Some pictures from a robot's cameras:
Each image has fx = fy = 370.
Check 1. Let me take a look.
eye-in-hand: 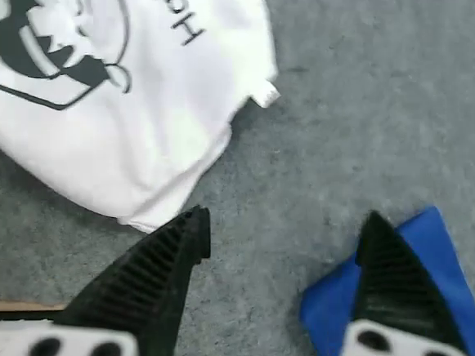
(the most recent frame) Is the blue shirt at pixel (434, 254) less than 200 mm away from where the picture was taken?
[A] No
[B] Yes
[A] No
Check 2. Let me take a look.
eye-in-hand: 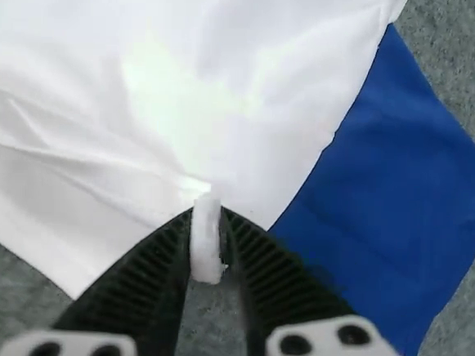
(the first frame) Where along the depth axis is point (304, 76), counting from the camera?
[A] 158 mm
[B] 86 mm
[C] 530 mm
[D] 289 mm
[D] 289 mm
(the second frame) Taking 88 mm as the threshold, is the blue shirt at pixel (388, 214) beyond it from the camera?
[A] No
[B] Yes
[B] Yes
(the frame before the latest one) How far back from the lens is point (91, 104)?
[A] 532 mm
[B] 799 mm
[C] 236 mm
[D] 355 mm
[C] 236 mm
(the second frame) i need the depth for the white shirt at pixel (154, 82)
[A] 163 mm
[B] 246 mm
[A] 163 mm
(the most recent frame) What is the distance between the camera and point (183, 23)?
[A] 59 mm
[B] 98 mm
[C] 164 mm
[C] 164 mm
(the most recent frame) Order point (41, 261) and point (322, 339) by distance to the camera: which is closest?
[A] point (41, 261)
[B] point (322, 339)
[B] point (322, 339)
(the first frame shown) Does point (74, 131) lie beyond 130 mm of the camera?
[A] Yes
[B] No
[A] Yes
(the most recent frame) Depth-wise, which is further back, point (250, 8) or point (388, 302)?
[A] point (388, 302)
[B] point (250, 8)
[A] point (388, 302)
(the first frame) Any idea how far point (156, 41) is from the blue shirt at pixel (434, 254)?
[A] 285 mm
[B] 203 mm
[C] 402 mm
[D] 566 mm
[A] 285 mm
